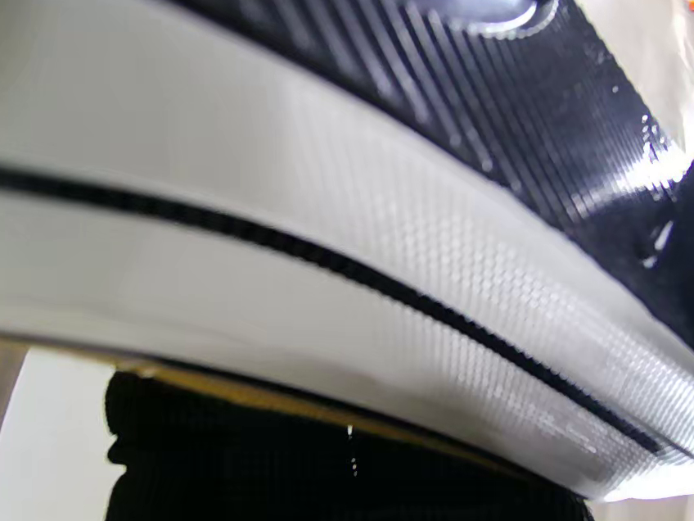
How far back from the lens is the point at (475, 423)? 69 millimeters
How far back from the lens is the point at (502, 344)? 63 millimeters
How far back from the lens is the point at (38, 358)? 444 millimeters
